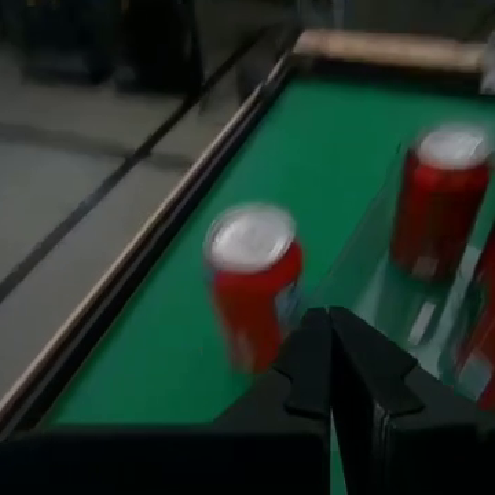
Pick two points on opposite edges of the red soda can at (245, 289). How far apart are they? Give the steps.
Physical size ~ 5.4 cm
Endpoints: (213, 295), (297, 280)
Size in pixels = sqrt((297 - 213)**2 + (295 - 280)**2) = 85 px
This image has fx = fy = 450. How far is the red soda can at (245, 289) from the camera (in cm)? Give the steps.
Depth = focal length * physical size / size in pixels = 450 * 5.4 / 85 = 28.6 cm
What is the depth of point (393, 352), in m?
0.079
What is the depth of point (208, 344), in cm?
37.3
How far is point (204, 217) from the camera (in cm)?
48.4
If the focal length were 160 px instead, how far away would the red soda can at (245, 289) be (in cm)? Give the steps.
Depth = focal length * physical size / size in pixels = 160 * 5.4 / 85 = 10.2 cm
